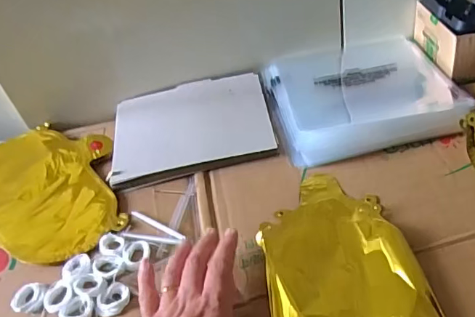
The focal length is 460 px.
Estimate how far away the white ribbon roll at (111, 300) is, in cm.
40.8
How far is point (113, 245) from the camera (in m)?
0.452
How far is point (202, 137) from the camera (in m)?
0.584
